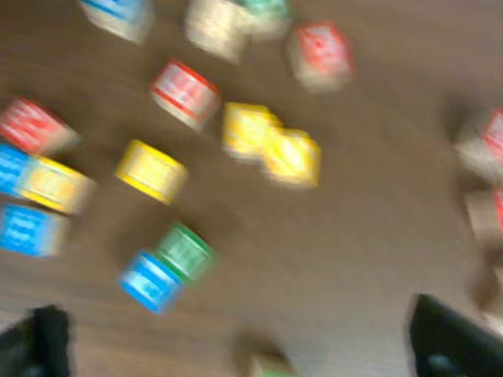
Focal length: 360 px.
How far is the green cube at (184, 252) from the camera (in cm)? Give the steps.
Real size ≈ 2.9 cm
Opposite edges: (171, 268), (198, 236)
Apparent size = √((198 − 171)² + (268 − 236)²) = 42 px
Distance = focal length × real size / apparent size = 360 × 2.9 / 42 = 24.9 cm
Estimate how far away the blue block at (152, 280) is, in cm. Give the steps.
Real size ≈ 3.0 cm
Opposite edges: (136, 300), (164, 266)
Apparent size = √((164 − 136)² + (300 − 266)²) = 44 px
Distance = focal length × real size / apparent size = 360 × 3.0 / 44 = 24.5 cm
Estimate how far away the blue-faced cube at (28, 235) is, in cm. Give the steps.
Real size ≈ 3.1 cm
Opposite edges: (24, 254), (35, 210)
Apparent size = √((35 − 24)² + (254 − 210)²) = 45 px
Distance = focal length × real size / apparent size = 360 × 3.1 / 45 = 24.8 cm
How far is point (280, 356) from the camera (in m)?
0.282
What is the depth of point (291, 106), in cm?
29.7
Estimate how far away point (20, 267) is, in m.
0.272
